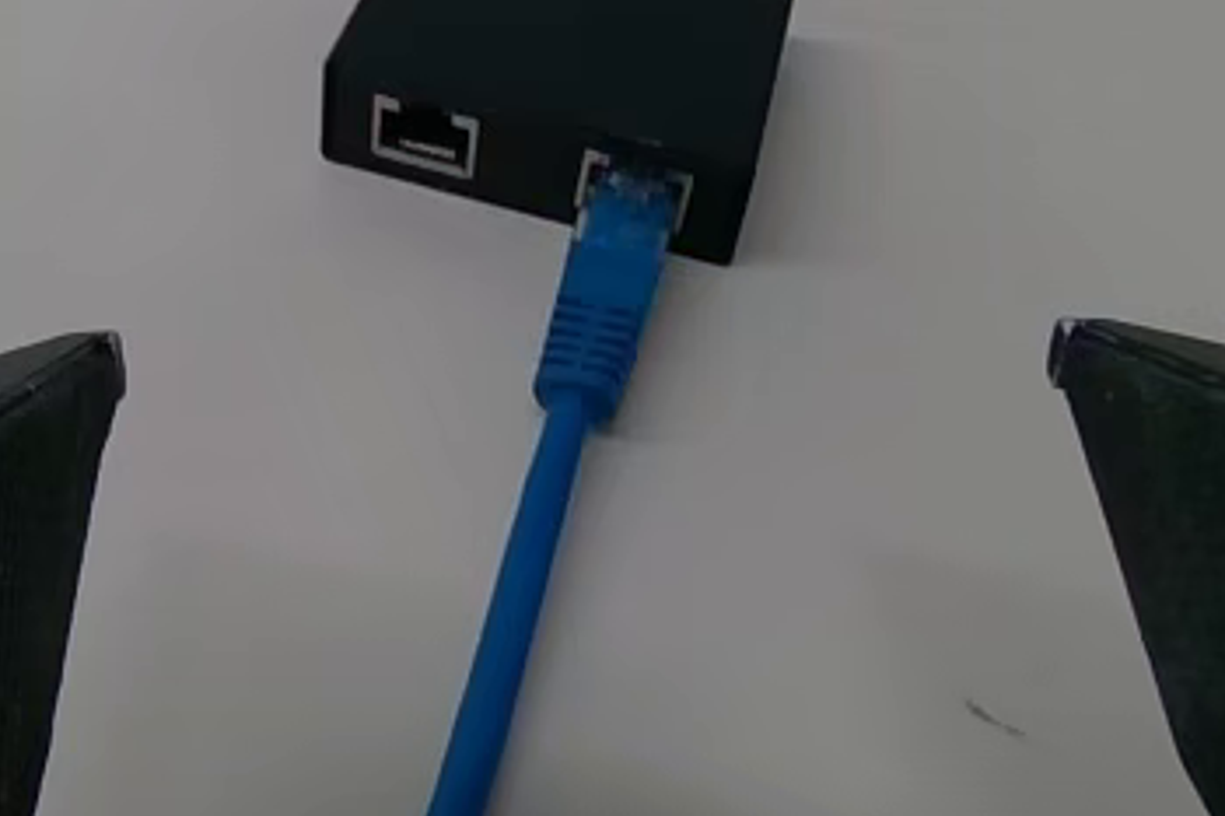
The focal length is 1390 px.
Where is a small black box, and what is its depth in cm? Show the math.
Position in the image: (533, 40)
Edges: (358, 11), (766, 113)
Span in the image = √((766 − 358)² + (113 − 11)²) = 421 px
Real span ≈ 5.2 cm
Depth = focal length × real span / span in the image = 1390 × 5.2 / 421 = 17.2 cm
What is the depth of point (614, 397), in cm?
14.9
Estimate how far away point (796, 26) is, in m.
0.21
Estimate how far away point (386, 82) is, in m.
0.17
